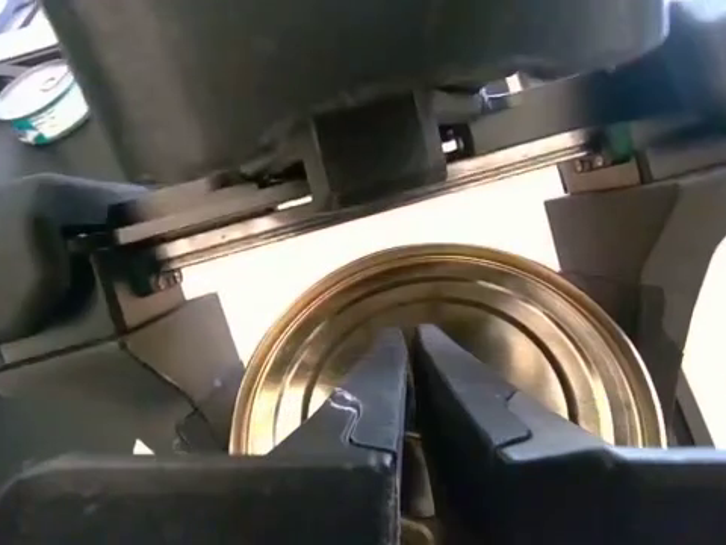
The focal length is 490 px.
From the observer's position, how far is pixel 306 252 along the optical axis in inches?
9.82

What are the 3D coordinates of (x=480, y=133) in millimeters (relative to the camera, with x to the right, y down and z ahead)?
(26, -30, 108)

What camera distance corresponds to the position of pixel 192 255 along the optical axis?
0.11 m

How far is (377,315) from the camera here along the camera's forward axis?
121 millimetres

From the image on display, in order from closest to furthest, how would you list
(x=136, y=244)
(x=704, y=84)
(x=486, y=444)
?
(x=486, y=444)
(x=704, y=84)
(x=136, y=244)

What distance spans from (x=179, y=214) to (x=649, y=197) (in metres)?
0.10

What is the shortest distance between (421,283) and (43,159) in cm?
45.4

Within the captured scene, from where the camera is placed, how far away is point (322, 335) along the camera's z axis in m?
0.12

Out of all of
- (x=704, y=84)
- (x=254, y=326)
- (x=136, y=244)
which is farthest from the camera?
(x=254, y=326)

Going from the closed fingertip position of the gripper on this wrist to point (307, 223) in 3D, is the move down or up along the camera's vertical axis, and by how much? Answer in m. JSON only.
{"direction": "up", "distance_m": 0.030}

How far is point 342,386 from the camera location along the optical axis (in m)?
0.08

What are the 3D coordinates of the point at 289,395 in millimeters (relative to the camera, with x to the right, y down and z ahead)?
(-18, 30, 118)

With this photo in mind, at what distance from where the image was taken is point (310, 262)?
245mm

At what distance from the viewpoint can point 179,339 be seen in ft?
0.36

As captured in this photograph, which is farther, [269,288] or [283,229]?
[269,288]

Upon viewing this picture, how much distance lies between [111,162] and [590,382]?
41.7 centimetres

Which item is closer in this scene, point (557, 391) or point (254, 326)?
point (557, 391)

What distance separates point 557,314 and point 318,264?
0.481 feet

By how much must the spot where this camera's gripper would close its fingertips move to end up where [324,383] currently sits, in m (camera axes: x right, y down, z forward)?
(-0.021, 0.008, 0.010)

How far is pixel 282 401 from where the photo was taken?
0.387 feet

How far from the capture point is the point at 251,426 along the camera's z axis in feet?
0.38

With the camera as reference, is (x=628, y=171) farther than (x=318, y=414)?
Yes

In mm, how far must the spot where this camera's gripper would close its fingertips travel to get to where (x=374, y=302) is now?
19

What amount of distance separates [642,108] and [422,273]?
58mm

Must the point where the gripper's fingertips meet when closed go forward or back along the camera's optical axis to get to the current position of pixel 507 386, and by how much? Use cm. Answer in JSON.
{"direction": "back", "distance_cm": 3.3}

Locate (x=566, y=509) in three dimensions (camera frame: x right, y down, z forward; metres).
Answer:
(0.017, 0.020, 0.041)

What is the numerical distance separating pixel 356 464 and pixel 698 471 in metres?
0.02
